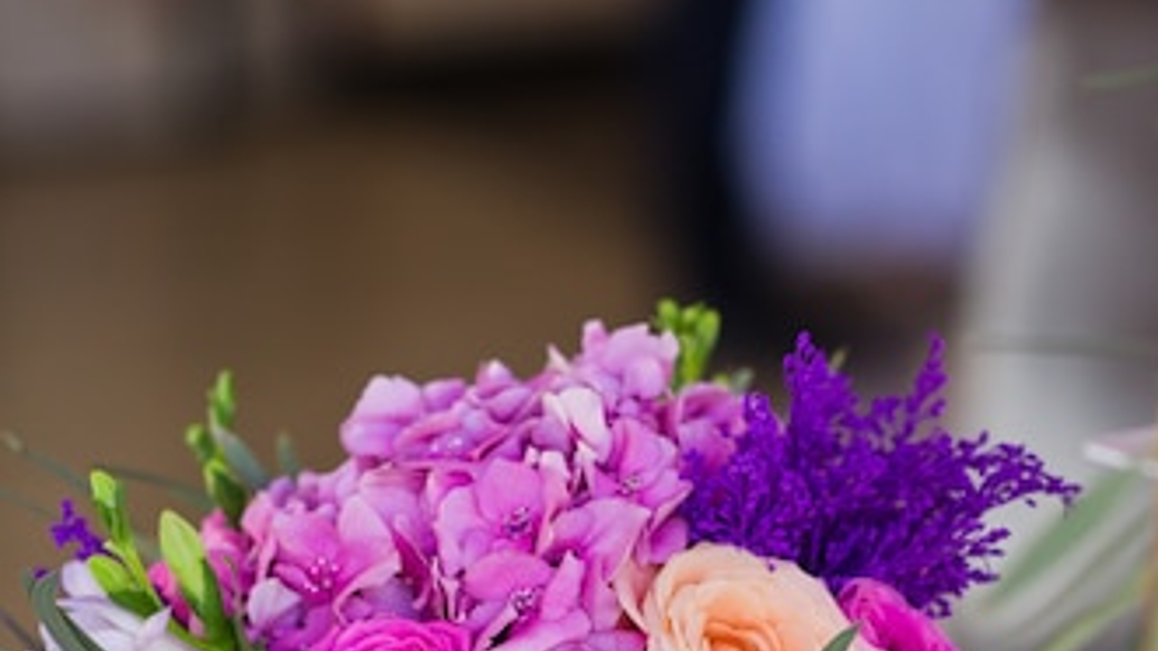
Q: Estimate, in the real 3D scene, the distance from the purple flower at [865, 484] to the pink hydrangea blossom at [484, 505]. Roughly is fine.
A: 0.1 m
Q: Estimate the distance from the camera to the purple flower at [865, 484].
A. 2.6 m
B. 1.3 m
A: B.
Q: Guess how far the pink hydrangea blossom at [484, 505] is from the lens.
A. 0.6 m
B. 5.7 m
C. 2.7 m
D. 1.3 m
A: D.
